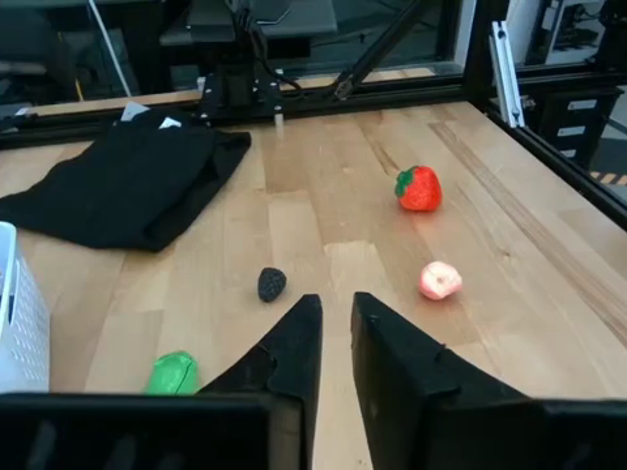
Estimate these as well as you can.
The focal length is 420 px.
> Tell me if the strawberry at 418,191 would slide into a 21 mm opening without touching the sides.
No.
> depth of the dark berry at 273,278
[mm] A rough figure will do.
342 mm.
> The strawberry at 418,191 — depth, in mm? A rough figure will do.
410 mm.
